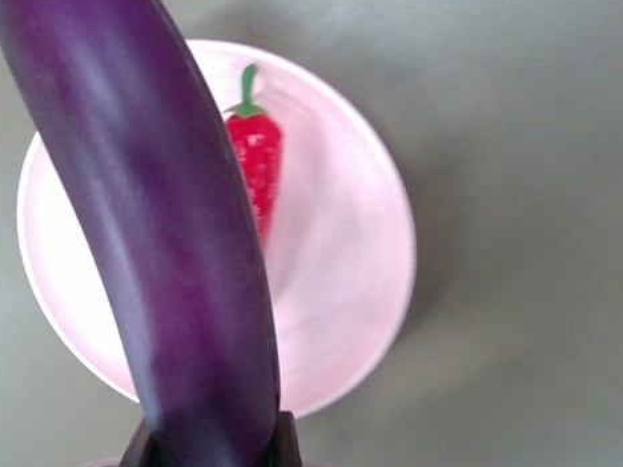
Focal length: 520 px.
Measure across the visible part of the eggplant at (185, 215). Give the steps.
True size ≈ 3.6 cm
Endpoints: (91, 248), (245, 195)
Size in pixels = √((245 - 91)² + (248 - 195)²) = 163 px
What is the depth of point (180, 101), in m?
0.101
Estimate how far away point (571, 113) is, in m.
0.221
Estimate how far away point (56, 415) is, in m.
0.342
